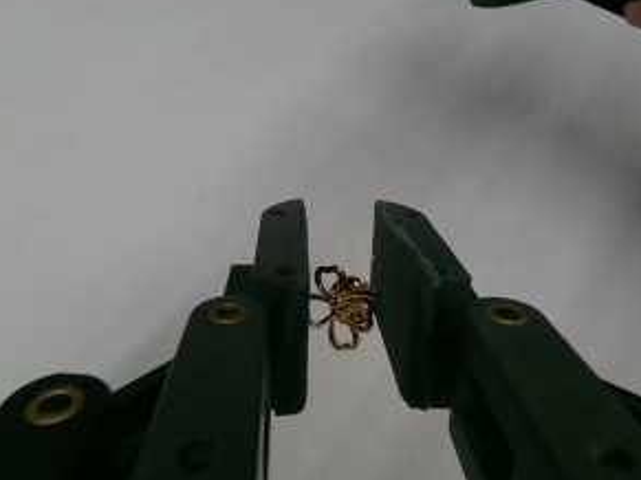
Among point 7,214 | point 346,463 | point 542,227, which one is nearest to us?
point 346,463

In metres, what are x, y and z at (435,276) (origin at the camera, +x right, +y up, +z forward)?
(0.019, -0.006, 0.079)

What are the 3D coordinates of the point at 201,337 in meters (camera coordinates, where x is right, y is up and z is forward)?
(-0.017, -0.014, 0.067)

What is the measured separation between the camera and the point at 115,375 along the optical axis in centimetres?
15.4

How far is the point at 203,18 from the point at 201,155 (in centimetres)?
10.1

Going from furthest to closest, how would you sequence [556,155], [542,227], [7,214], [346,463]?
[556,155] → [542,227] → [7,214] → [346,463]

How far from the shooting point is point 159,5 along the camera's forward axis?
26.2 cm

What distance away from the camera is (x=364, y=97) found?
9.72 inches

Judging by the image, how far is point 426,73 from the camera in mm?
267

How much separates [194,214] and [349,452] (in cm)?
10.6

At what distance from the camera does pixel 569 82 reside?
0.929ft

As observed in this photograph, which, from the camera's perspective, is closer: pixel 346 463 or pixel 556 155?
pixel 346 463

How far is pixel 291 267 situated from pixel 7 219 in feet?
0.489

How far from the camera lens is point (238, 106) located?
0.752 feet

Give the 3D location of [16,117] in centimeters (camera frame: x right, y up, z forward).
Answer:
(-13.3, 5.4, 20.4)

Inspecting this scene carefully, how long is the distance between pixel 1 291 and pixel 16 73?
4.54 inches

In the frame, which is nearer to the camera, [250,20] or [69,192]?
[69,192]

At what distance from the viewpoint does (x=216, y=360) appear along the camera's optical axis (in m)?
0.063

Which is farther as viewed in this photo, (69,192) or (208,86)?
(208,86)

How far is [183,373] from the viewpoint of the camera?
0.060 metres

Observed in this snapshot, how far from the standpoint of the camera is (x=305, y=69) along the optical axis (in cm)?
25.2

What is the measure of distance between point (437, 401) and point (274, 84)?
0.646 feet

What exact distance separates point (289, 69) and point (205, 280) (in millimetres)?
130
